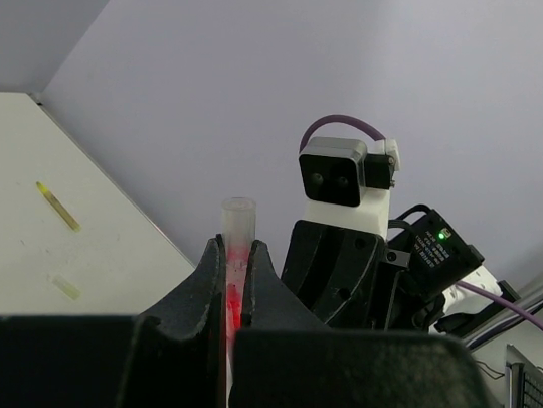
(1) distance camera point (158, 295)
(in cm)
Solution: 68.1 cm
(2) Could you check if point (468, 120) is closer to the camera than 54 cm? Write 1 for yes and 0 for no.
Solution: 0
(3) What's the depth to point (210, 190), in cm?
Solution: 85.3 cm
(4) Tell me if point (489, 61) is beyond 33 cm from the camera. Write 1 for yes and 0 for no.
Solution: 1
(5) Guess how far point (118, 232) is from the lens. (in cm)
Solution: 71.7 cm
